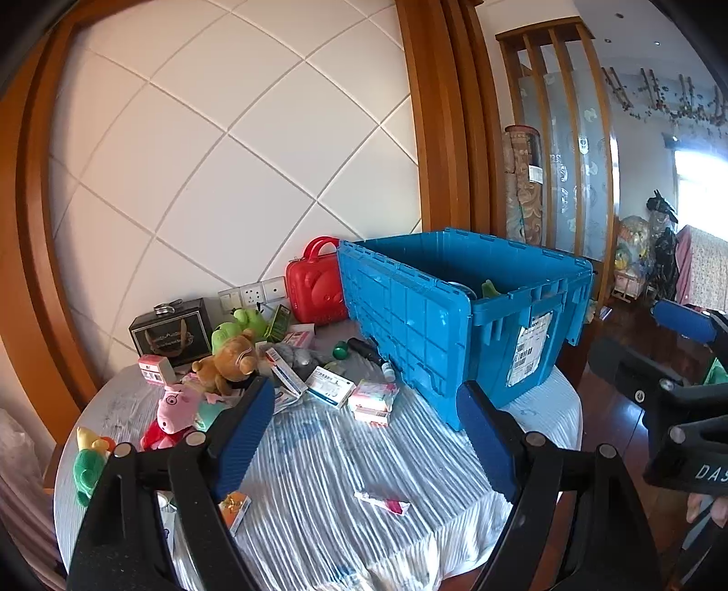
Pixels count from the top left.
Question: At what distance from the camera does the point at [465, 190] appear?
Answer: It's roughly 105.5 centimetres from the lens.

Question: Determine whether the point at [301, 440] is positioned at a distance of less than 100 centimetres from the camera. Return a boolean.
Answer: true

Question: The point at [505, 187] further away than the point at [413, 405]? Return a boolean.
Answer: true

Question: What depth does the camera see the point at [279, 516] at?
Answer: It's 34.7 centimetres away.

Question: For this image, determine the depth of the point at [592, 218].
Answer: 113.5 centimetres, roughly.

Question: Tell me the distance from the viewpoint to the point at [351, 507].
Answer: 36.4 centimetres, roughly.

